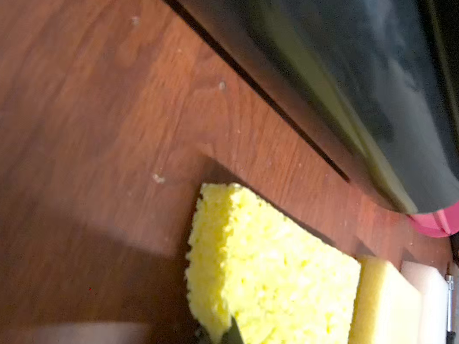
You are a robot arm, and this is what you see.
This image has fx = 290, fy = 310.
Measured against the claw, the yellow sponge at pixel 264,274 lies right.
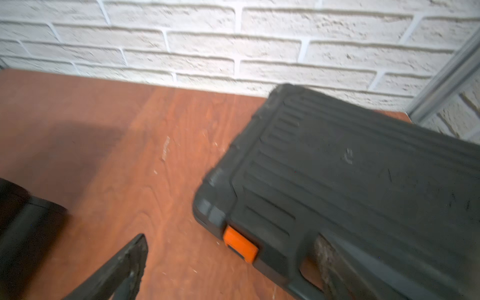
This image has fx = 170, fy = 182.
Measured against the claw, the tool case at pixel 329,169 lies right.
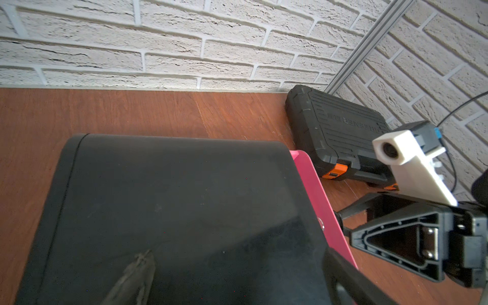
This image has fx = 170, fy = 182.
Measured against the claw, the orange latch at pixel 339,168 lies right.
